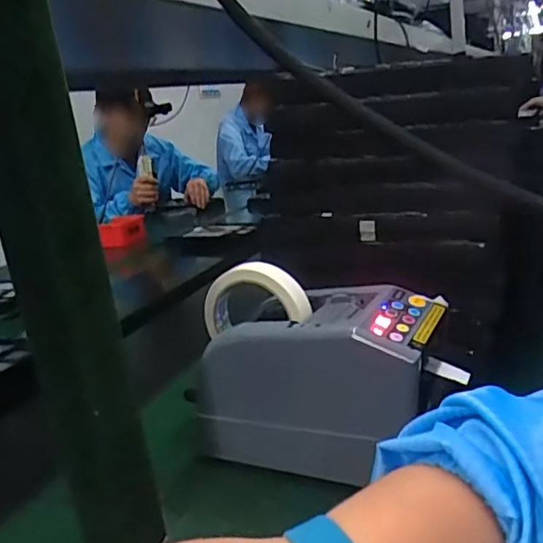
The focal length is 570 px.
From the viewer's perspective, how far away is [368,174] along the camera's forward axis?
56.2cm

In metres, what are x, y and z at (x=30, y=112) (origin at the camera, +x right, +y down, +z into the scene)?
(-0.133, -0.088, 0.313)

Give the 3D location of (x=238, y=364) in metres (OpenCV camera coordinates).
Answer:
(-0.027, 0.075, 0.460)

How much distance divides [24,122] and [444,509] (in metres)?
0.28

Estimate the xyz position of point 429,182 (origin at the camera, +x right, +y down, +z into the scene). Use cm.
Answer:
(15.4, -8.6, 55.2)

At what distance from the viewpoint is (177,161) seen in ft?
7.11

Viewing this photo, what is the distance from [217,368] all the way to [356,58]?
81.2 centimetres

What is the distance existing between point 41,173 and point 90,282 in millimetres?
70

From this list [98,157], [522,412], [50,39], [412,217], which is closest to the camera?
[522,412]

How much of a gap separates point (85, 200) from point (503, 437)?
0.869ft

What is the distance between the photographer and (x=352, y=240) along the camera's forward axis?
0.59 m

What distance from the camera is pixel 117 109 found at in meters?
2.05

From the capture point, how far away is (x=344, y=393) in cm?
42.0

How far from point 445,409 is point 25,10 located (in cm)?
30.9

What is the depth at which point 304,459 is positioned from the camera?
451 mm

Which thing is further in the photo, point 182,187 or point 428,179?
point 182,187

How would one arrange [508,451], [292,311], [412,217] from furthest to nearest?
[412,217] → [292,311] → [508,451]

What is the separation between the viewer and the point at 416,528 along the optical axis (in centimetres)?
23.4

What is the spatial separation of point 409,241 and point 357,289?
0.354 feet

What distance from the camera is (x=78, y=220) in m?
0.34

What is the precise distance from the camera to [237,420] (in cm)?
47.5

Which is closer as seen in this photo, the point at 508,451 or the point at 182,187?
the point at 508,451

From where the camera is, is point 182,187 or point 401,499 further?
point 182,187
